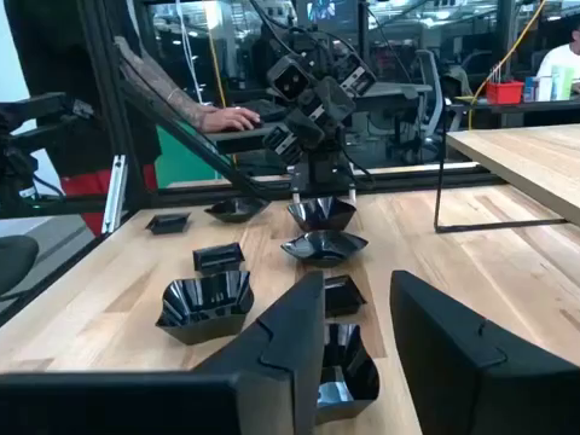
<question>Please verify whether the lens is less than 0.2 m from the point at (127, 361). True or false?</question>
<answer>False.</answer>
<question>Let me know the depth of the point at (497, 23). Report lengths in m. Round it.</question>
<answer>3.2</answer>
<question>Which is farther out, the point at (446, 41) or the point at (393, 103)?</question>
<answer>point at (446, 41)</answer>
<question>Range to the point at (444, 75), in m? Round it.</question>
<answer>3.0</answer>
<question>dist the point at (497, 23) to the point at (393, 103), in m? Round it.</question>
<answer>2.7</answer>
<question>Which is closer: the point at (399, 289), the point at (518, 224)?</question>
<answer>point at (399, 289)</answer>
